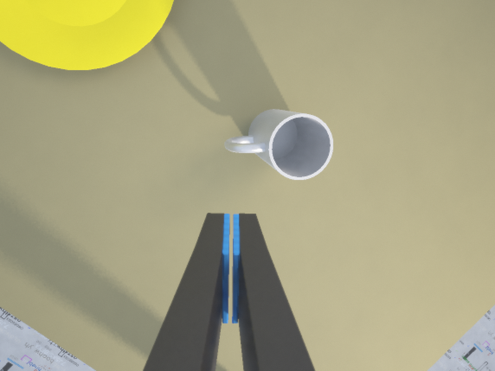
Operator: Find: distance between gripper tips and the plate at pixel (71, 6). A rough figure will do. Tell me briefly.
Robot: The plate lies roughly 15 inches from the fingertips.
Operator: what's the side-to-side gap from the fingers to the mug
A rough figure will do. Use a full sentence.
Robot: To be in line with the mug, the fingertips should slide 3 inches right.
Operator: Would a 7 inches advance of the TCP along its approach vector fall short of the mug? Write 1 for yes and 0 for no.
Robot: 1
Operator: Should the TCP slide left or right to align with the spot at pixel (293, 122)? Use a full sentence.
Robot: To center on the spot at pixel (293, 122), the arm must translate right.
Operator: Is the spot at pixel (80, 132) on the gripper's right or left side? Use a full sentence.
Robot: Relative to the end effector, the spot at pixel (80, 132) falls on the left.
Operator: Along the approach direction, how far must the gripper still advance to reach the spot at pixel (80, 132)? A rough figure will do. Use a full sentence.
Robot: The remaining forward travel before the fingers are even with the spot at pixel (80, 132) is 12 inches.
